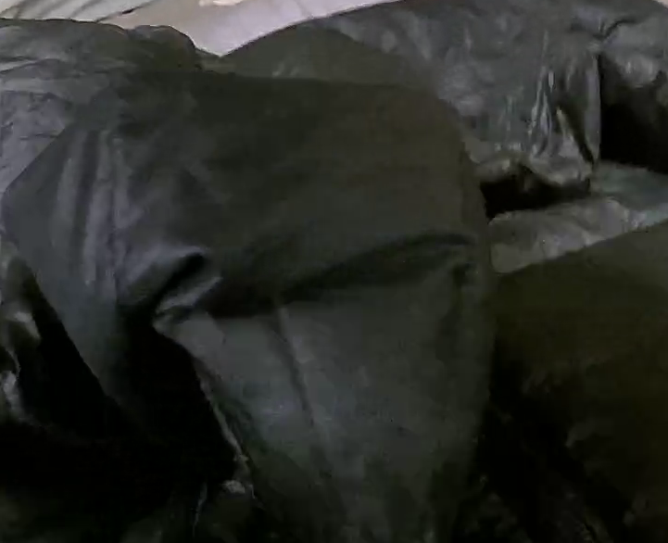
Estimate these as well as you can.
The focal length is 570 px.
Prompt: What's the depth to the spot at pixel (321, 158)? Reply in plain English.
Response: 9.7 centimetres from the camera.

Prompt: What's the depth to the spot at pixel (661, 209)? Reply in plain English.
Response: 16.8 centimetres from the camera.

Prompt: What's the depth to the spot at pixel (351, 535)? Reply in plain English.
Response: 8.4 centimetres from the camera.

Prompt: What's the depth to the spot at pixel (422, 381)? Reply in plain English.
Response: 8.8 centimetres from the camera.

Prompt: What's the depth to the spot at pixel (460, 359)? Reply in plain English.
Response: 9.2 centimetres from the camera.

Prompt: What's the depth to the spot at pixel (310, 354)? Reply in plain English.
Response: 8.6 centimetres from the camera.

